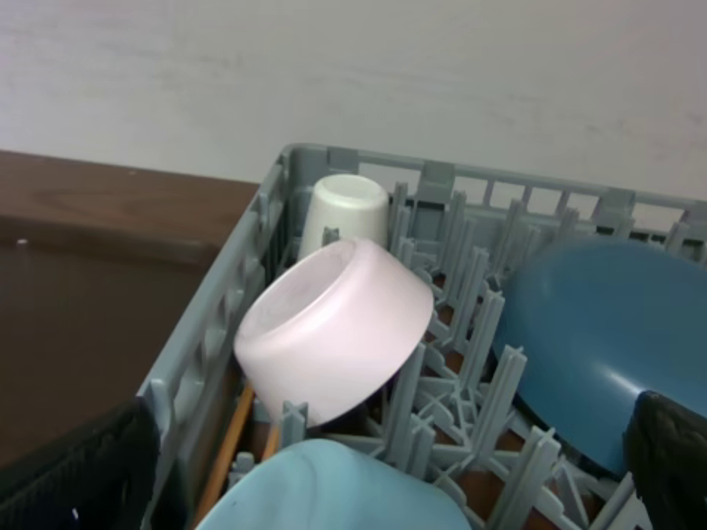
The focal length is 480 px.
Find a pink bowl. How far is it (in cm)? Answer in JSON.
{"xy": [336, 331], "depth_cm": 22.5}
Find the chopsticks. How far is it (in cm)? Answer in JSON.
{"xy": [229, 435], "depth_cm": 25.9}
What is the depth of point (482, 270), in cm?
34.9
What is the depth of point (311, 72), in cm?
54.7
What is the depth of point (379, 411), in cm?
30.0
